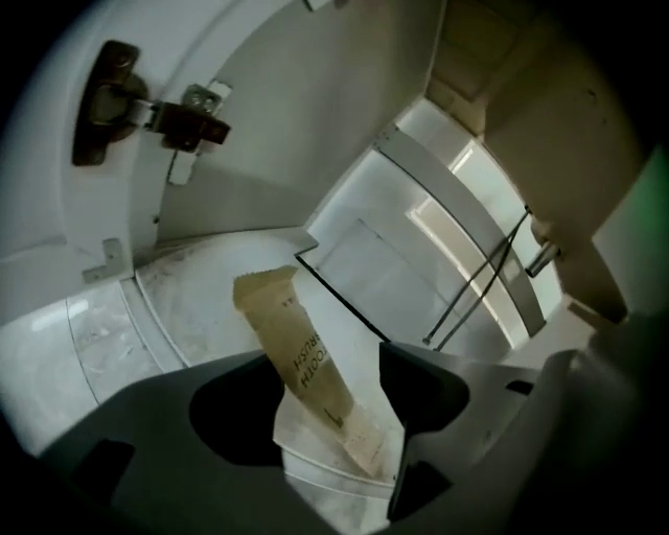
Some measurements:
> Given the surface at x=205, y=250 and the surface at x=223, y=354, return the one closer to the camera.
The surface at x=223, y=354
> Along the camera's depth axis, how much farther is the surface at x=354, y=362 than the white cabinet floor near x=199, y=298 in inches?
3 in
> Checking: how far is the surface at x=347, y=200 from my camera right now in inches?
17 in
